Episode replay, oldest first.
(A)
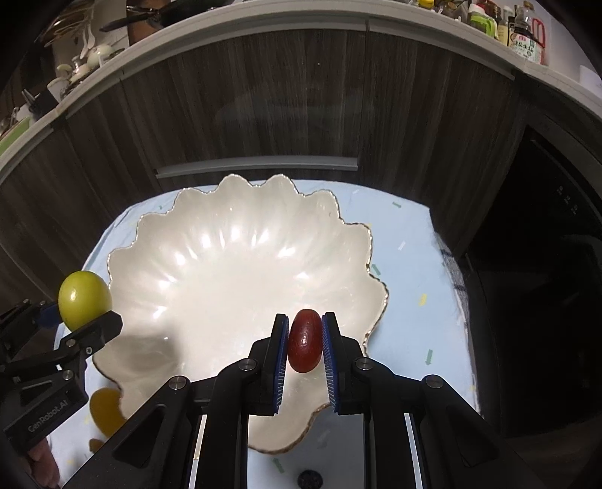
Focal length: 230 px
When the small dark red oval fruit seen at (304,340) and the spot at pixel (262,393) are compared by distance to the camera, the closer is the spot at pixel (262,393).
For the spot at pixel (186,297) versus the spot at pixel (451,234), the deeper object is the spot at pixel (451,234).
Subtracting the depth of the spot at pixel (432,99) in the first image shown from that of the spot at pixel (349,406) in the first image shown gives -284 millimetres.
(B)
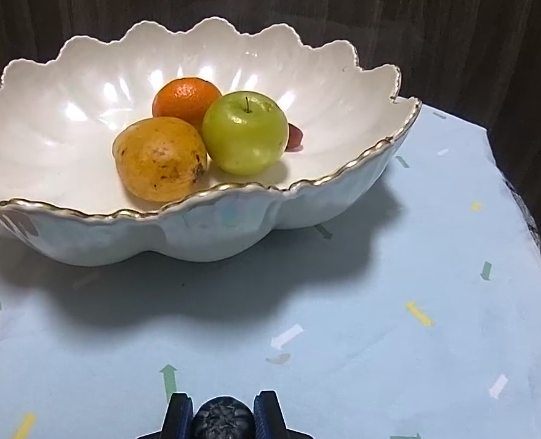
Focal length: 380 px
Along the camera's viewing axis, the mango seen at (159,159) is 175 millimetres out.
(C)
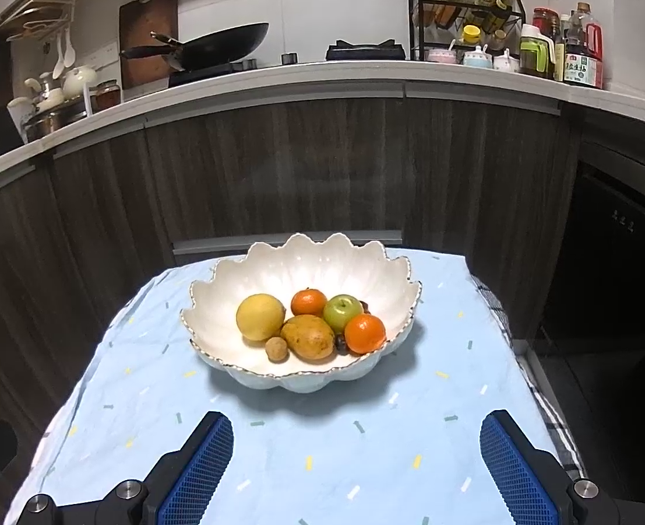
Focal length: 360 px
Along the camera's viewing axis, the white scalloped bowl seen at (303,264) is 535 millimetres out.
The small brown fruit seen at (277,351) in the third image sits 390 millimetres from the camera.
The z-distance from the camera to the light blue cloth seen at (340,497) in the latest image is 248 millimetres.
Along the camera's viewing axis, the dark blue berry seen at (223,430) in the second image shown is 101 millimetres out.
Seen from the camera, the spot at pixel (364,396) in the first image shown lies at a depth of 63 millimetres.
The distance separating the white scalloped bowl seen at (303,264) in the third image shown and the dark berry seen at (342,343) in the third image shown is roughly 174 millimetres.
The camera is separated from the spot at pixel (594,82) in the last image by 589 millimetres.
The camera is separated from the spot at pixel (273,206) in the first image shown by 262 millimetres.
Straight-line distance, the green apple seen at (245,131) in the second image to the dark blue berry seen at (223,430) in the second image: 143 millimetres.
